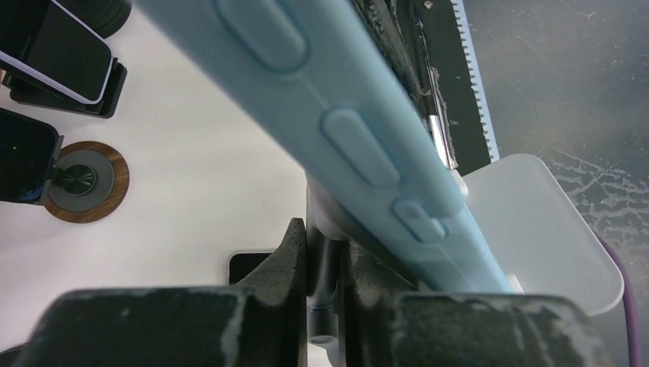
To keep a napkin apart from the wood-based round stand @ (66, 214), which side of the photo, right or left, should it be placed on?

right

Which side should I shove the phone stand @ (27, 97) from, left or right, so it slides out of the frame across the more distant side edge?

left

